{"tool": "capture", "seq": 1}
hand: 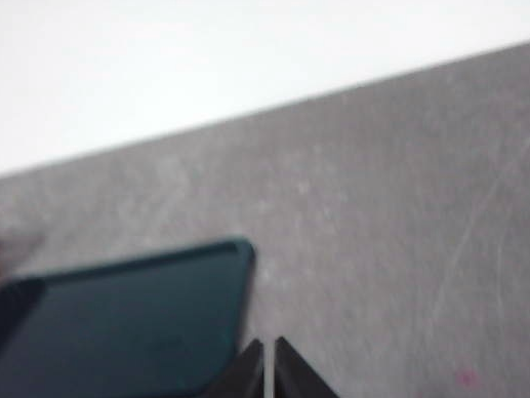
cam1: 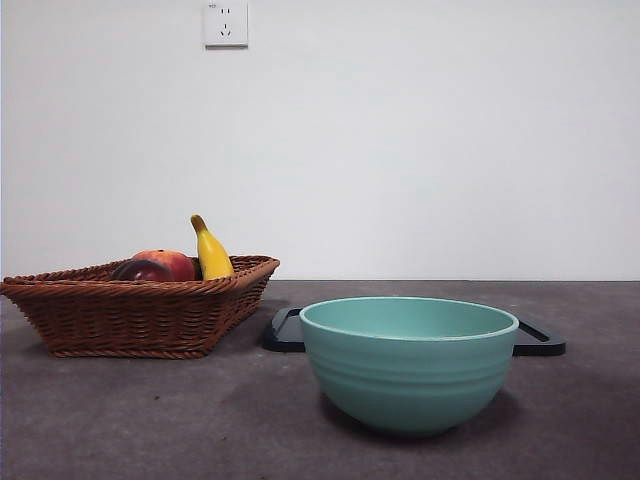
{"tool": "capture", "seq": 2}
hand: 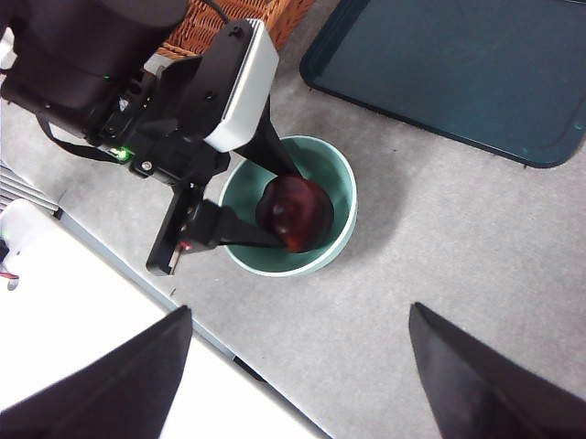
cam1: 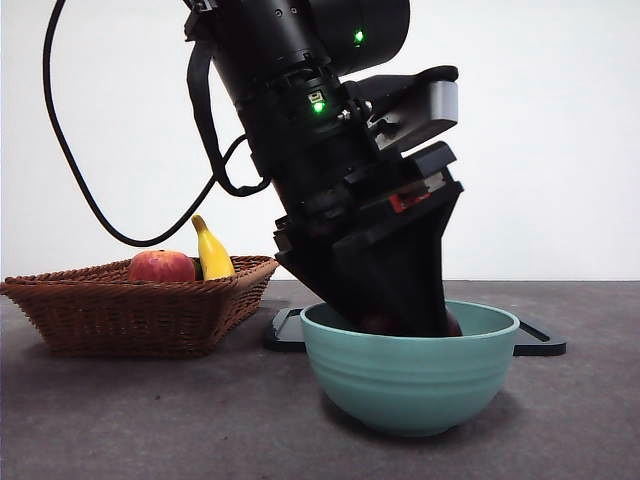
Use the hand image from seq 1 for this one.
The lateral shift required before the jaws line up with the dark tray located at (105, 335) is 12 cm left.
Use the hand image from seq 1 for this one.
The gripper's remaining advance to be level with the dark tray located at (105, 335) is 20 cm.
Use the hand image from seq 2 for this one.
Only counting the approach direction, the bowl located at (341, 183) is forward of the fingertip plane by 23 cm.
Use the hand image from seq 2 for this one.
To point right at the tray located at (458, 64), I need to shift 14 cm right and 7 cm up.
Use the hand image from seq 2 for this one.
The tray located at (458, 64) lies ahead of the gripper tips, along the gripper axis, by 29 cm.
